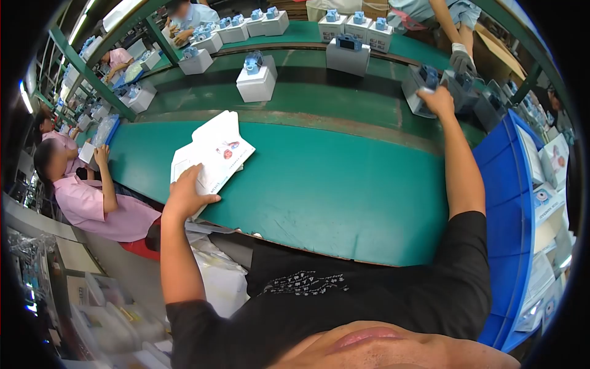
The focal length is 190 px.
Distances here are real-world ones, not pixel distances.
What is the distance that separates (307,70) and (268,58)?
158 millimetres

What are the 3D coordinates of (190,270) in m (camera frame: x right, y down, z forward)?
(-0.217, 0.175, 0.331)

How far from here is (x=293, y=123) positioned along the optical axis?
49.7 cm

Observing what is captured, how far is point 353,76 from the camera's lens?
21.80 inches

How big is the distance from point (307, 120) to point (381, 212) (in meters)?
0.305

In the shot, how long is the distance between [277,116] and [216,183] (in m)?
0.254

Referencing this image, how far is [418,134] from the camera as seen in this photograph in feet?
1.467

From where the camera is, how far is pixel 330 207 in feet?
1.376

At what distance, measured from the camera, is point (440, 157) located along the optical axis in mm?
408

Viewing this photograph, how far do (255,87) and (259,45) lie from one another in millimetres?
429

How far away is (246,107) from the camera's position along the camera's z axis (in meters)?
0.561

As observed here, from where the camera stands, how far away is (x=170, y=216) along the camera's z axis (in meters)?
0.319

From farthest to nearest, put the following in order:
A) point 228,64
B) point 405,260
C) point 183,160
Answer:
1. point 228,64
2. point 183,160
3. point 405,260

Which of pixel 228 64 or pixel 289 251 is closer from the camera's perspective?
pixel 289 251

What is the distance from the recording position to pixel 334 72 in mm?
574

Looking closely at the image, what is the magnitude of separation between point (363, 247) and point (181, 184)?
0.432 meters

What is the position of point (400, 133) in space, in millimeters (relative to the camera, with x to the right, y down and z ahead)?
(301, -154, 455)

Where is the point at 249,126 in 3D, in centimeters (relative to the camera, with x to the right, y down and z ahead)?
(-12.6, -17.5, 51.2)

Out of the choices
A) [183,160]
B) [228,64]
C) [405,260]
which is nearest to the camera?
[405,260]

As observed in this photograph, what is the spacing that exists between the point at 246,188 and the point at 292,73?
18.19 inches

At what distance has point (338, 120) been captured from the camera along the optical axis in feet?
1.597

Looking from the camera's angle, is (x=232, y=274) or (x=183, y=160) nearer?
(x=183, y=160)
